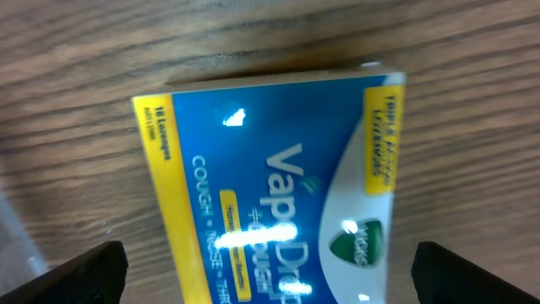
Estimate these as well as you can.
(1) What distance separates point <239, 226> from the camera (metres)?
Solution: 0.10 m
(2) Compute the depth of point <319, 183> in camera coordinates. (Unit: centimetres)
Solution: 10 cm
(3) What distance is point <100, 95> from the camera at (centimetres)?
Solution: 12 cm
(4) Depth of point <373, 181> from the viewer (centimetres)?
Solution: 10 cm
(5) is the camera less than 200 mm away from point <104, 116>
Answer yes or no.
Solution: Yes
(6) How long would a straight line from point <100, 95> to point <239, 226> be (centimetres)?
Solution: 8 cm
